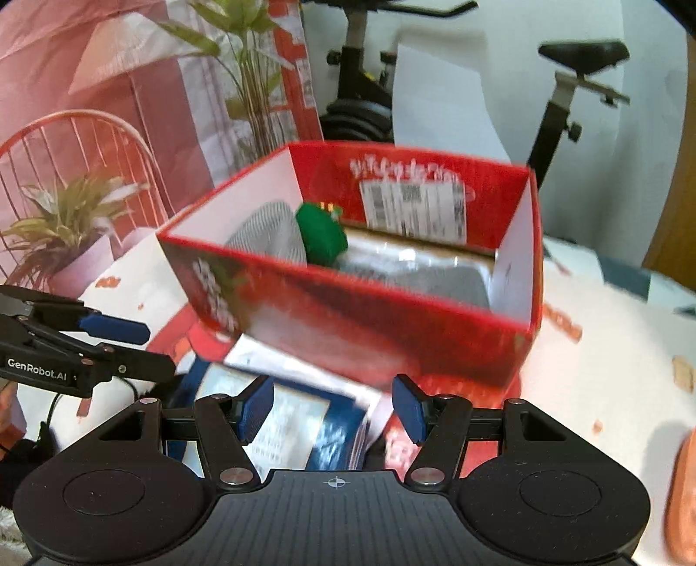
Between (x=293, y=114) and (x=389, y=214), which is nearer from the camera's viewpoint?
(x=389, y=214)

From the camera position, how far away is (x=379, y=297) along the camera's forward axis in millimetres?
175

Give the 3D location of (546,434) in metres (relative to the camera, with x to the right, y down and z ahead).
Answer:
(0.055, 0.033, 0.066)

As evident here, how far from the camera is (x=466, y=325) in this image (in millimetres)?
156

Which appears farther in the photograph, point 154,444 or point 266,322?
point 266,322

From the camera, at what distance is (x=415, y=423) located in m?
0.10

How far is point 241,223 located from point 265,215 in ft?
0.19

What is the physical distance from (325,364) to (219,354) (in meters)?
0.13

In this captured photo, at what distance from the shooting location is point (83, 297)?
44.2 cm

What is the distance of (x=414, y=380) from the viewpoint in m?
0.21

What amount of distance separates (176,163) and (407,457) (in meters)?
0.63

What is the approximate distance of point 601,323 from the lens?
27.2 centimetres

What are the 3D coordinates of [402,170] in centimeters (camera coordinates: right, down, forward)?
(7.9, -15.3, 34.3)

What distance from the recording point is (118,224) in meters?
0.48

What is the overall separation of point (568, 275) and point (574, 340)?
0.11 meters

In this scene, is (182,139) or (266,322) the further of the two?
(182,139)

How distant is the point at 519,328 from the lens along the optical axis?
0.459 ft

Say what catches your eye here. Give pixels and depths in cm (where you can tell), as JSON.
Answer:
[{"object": "red wire chair", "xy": [65, 144]}, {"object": "potted plant", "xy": [65, 227], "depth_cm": 39.4}, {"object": "grey sock", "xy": [270, 231], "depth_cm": 29.8}, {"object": "box", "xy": [392, 322], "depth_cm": 18.4}]
